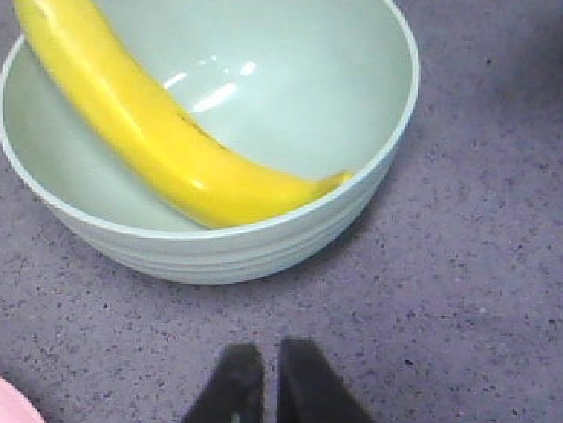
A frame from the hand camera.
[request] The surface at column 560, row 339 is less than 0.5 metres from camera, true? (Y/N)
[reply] Y
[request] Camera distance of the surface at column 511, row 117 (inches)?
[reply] 17.5 inches
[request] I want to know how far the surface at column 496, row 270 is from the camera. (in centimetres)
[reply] 38.3 centimetres
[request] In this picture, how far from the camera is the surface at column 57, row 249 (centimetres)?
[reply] 40.0 centimetres
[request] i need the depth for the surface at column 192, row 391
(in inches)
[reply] 13.7 inches
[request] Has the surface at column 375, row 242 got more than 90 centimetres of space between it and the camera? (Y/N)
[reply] N
